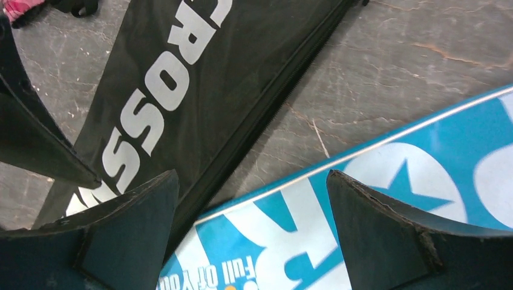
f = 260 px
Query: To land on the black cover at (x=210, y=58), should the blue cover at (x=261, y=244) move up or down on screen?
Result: up
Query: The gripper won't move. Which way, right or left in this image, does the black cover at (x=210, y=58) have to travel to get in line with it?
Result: right
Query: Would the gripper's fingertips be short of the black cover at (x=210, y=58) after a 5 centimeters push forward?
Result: yes
